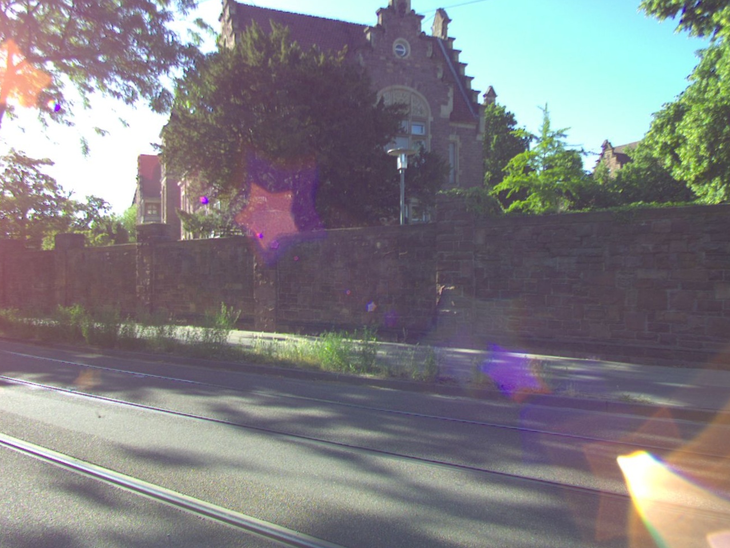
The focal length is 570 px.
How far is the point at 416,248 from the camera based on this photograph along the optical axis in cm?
1113

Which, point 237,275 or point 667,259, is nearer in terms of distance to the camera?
point 667,259

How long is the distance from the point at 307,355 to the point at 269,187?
13304 mm

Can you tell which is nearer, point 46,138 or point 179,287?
point 179,287

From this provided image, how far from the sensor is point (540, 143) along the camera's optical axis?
4486 centimetres

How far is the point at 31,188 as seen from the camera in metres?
42.2

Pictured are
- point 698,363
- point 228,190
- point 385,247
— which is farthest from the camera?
point 228,190

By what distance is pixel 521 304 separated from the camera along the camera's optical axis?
396 inches

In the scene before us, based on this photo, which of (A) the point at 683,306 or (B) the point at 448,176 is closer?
(A) the point at 683,306

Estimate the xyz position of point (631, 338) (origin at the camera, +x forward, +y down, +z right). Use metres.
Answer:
(9.16, 0.95, 4.05)

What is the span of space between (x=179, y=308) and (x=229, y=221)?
333 inches

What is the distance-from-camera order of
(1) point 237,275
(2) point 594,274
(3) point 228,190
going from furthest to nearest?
(3) point 228,190
(1) point 237,275
(2) point 594,274

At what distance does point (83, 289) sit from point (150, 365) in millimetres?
9854

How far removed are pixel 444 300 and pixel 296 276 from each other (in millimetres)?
3702

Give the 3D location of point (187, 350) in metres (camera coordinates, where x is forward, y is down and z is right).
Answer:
(10.35, 1.38, -3.29)

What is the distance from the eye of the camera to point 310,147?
711 inches

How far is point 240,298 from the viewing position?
544 inches

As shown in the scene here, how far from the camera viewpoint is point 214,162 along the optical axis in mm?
17994

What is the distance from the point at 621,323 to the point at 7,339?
1303 cm

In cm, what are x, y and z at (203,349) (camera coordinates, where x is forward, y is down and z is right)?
(997, 130, -288)

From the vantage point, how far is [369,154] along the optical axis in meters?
17.6

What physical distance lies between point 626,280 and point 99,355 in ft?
31.1

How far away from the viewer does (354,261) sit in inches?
471
